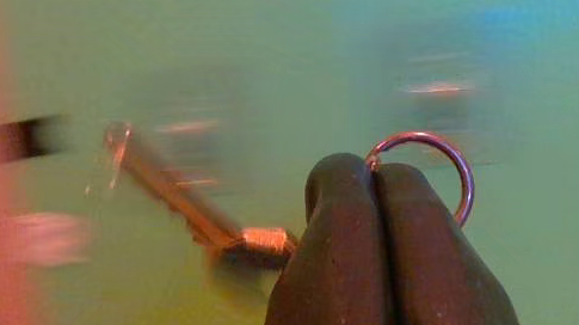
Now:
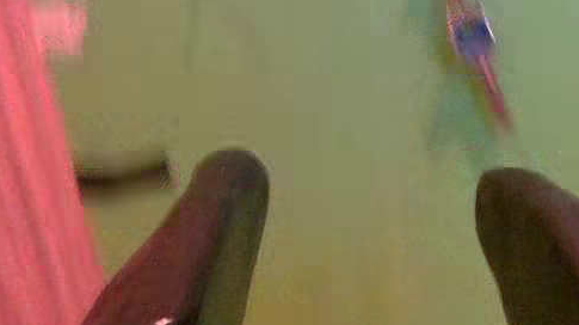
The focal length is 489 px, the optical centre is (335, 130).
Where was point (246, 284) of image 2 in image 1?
on the gripper
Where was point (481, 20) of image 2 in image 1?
[500, 285]
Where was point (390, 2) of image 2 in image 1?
hidden
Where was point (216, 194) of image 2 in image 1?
on the gripper
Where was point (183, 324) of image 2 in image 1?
on the gripper
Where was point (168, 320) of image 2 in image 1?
on the gripper
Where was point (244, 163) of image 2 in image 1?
on the gripper
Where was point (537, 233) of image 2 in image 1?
on the gripper
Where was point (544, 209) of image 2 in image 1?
on the gripper
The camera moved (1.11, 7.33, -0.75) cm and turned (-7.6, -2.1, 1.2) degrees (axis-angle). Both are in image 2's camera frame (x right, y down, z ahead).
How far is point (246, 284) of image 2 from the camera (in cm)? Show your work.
Match in image 1: it moves with the camera, so can't triangulate
Depth ≈ 8.4 cm
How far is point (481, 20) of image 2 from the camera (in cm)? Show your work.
Match in image 1: (500, 285)
Lens distortion: small
Without the rotation = (500, 285) rotated by (7.6, 2.1, -1.2) degrees = (517, 214)
Disparity in y = 214 - 20 = 194 px
Pixels from centre = 214 - 130 = 84 px
Depth = (focal length × move down - pixels from centre × move ahead) / disparity = (489 × 7.33 - 84 × (-0.75)) / 194 = (3584.37 - (-63)) / 194 = 3647.37 / 194 = 18.8 cm
